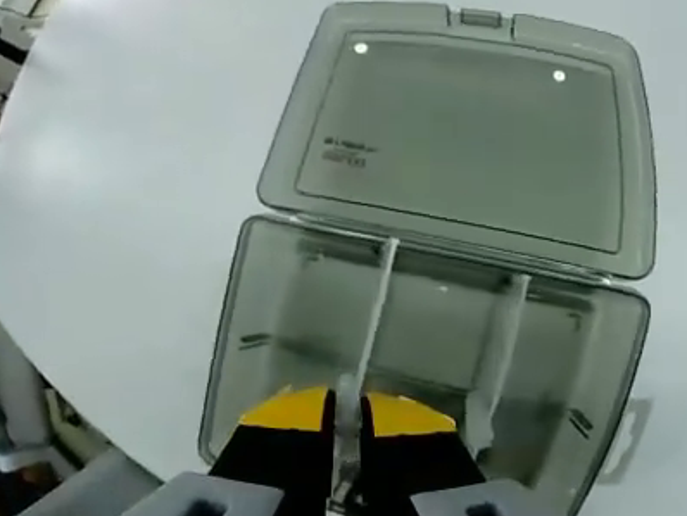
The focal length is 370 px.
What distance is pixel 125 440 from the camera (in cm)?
21.5

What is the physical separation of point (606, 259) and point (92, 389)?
1.108 ft

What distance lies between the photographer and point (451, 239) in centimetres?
13.1

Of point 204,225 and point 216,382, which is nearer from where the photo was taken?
point 216,382

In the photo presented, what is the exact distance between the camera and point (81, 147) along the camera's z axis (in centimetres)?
26.1

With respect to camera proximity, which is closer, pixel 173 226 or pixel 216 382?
pixel 216 382

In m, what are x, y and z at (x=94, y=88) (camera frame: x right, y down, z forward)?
(-0.247, -0.160, 0.269)

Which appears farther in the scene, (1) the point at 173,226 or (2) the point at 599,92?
(1) the point at 173,226

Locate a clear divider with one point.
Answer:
[373,308]

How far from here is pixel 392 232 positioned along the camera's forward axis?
13.8 cm

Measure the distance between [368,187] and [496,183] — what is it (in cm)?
5.2

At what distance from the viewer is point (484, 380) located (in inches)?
5.91

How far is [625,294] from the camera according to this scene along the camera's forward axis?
100 millimetres

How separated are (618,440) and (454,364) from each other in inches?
3.25

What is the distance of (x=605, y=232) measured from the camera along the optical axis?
113mm

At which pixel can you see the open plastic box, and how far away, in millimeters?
(230, 327), 143 millimeters

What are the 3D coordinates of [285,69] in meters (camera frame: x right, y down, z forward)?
(-0.036, -0.113, 0.198)

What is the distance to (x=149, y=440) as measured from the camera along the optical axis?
20.7 centimetres

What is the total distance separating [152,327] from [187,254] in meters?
0.056
